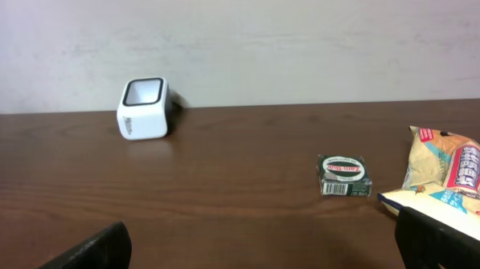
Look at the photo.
Compared with the jaws, the small dark green packet at x=343, y=177 is off to the right.
To be level with the small dark green packet at x=343, y=177, the gripper must still advance 0.222 meters.
